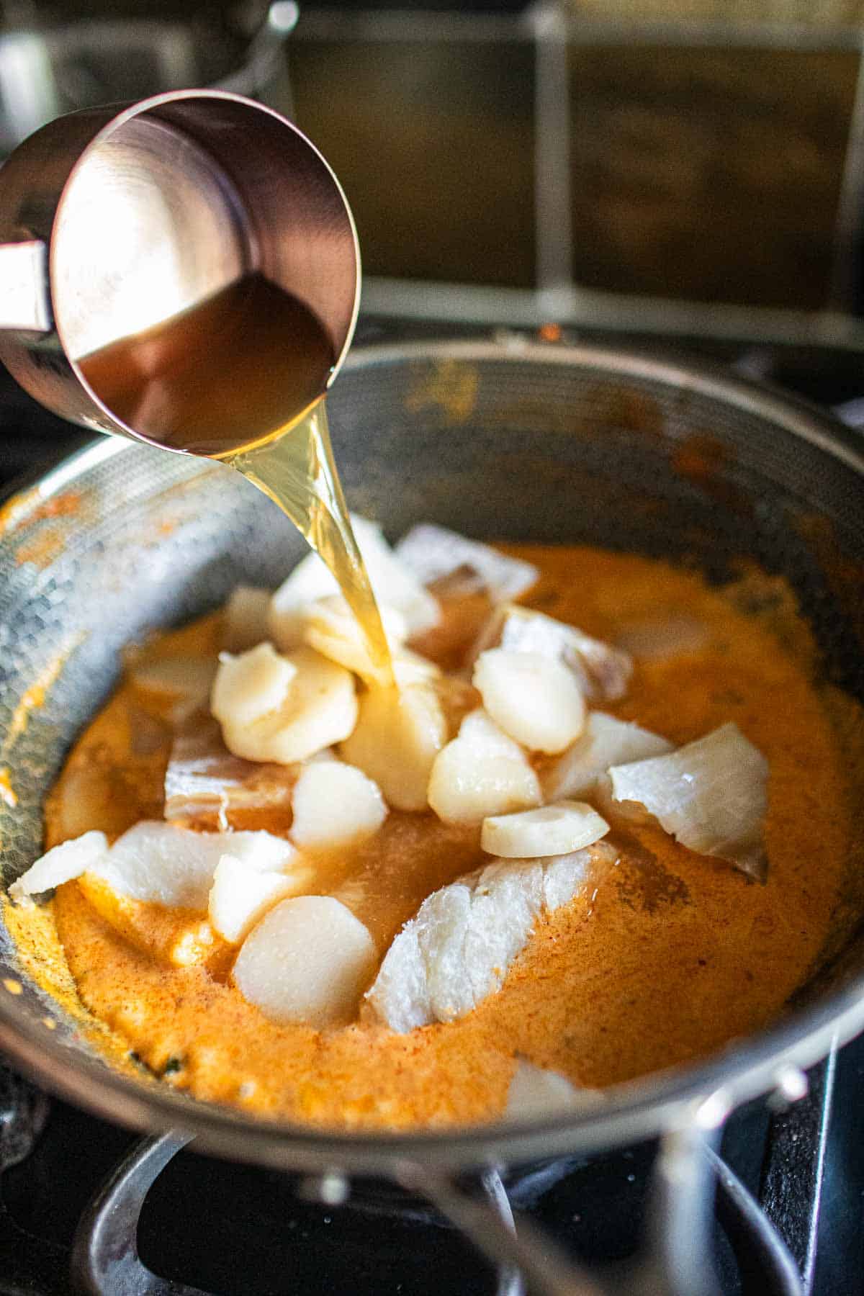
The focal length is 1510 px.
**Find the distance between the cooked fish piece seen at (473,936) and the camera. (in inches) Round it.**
Its depth is about 14 inches.

